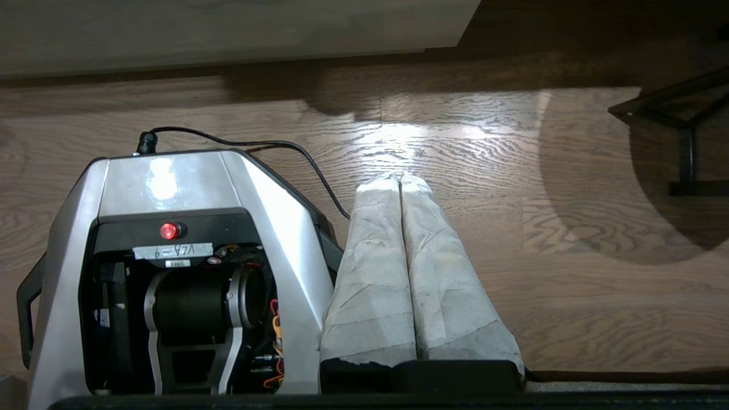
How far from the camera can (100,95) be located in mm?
818

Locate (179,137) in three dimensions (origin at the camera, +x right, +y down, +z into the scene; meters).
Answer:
(-0.425, -0.158, 0.816)

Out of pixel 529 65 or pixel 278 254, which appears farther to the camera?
pixel 529 65

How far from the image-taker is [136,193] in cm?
56.8

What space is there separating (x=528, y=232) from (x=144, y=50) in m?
0.867

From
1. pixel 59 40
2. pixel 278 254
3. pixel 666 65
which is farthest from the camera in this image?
pixel 666 65

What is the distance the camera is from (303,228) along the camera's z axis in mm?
571

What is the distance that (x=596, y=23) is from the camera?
771 millimetres

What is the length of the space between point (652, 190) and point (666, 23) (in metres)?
0.355

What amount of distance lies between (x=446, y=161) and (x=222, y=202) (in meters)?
0.468

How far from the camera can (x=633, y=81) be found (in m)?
0.773

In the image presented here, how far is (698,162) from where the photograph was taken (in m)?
0.773

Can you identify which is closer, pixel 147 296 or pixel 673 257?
pixel 147 296

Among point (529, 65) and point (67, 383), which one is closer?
point (67, 383)

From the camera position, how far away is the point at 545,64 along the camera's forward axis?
2.555 ft

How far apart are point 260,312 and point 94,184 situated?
0.335m

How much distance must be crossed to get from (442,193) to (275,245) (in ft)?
1.291

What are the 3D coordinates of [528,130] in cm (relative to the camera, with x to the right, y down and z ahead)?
(34.6, -16.8, 78.5)

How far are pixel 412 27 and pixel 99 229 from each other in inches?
24.83

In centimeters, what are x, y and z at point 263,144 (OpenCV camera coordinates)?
(-23.2, -13.9, 80.8)

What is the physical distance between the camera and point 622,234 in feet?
2.584

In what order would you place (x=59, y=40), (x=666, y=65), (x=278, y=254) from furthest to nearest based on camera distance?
1. (x=666, y=65)
2. (x=59, y=40)
3. (x=278, y=254)

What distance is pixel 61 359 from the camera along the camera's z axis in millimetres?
574
